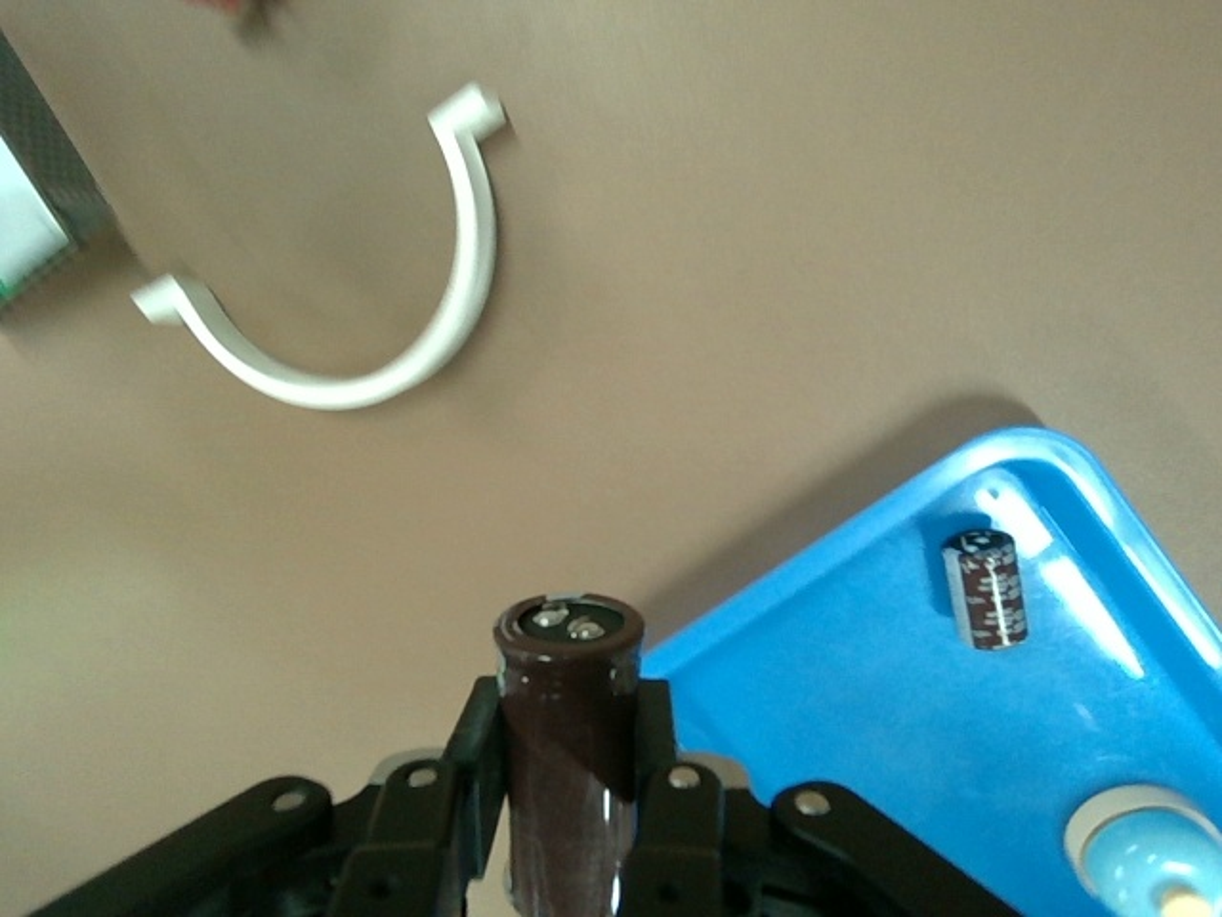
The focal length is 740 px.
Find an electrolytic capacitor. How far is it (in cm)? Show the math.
Location: (982, 558)
Endpoints: (974, 530), (998, 648)
Size in the image = √((998 − 974)² + (648 − 530)²) = 120 px
Physical size ≈ 5.2 cm
Distance = focal length × physical size / size in the image = 740 × 5.2 / 120 = 32.1 cm
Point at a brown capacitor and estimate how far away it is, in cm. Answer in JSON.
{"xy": [569, 648], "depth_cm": 13.7}
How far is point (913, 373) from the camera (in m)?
0.33
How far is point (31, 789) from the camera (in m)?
0.48
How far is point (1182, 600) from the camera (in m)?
0.30
